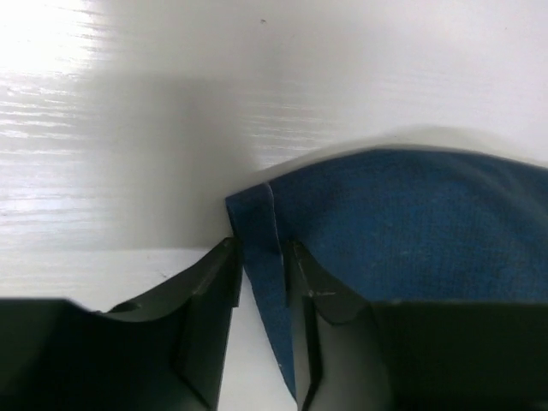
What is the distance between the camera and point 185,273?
0.332ft

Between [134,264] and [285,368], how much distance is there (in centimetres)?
11.3

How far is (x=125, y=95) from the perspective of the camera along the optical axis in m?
0.10

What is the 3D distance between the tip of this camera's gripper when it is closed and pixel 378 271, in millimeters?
62

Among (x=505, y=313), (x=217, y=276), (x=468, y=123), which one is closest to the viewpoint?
(x=505, y=313)

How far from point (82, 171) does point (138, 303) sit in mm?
60

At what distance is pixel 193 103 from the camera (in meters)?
0.11

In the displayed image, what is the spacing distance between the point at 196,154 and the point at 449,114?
112mm

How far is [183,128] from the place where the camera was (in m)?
0.12

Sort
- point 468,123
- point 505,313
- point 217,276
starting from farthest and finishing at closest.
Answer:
point 468,123 → point 217,276 → point 505,313

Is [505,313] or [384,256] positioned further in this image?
[384,256]

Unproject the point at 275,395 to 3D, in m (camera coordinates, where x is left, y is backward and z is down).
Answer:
(-0.001, -0.236, 0.132)

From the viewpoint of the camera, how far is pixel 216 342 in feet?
0.33

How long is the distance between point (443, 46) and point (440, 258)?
9.7cm

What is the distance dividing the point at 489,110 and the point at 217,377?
0.16 metres

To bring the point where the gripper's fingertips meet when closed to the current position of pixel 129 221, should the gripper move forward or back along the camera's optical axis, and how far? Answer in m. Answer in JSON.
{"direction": "back", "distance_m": 0.021}

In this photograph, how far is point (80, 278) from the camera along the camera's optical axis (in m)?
0.14

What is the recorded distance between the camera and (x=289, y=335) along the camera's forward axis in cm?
17.9

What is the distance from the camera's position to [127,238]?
13.2cm

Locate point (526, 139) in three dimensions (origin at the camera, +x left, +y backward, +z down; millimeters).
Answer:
(-132, -174, -36)

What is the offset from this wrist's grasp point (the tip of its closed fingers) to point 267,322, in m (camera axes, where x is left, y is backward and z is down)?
(-0.003, -0.024, 0.042)

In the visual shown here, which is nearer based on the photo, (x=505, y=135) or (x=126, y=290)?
(x=126, y=290)

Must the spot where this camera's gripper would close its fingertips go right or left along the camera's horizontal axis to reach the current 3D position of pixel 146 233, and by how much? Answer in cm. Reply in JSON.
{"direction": "left", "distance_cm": 4.5}

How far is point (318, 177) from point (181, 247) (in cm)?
6.4

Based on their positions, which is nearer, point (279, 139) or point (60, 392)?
point (60, 392)

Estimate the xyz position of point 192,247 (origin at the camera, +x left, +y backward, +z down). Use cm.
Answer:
(3.5, -14.4, 1.6)

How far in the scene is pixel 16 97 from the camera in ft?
0.32
